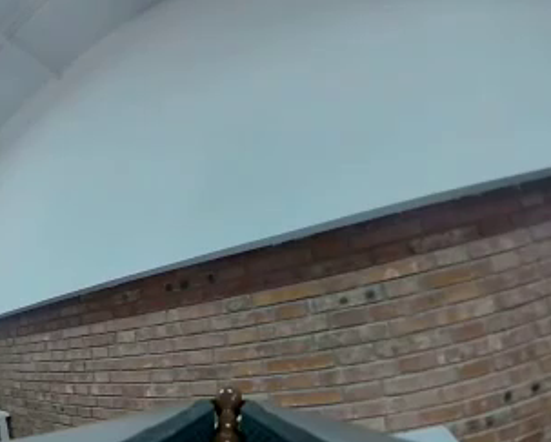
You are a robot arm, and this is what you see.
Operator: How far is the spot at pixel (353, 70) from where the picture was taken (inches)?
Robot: Its depth is about 36.3 in.
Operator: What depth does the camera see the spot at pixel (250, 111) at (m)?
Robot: Around 0.970 m.
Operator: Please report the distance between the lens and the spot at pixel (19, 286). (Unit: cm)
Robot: I'd say 106.0 cm.
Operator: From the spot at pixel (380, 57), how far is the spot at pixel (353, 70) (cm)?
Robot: It's about 11.4 cm.
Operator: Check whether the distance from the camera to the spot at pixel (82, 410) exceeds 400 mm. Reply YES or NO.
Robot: YES
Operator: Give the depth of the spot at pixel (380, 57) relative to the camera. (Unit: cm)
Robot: Maybe 91.5 cm.
